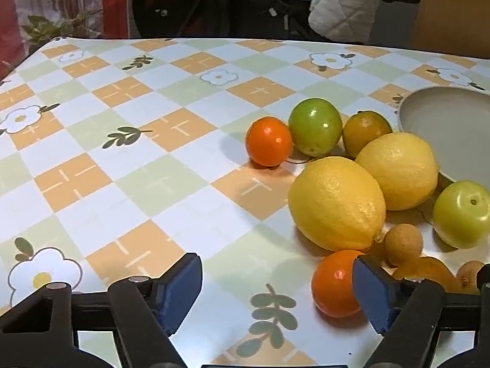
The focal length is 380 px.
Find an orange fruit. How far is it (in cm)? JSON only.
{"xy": [334, 285], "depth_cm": 18.7}
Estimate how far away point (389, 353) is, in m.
0.07
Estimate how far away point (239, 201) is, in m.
0.27
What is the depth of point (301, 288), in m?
0.22
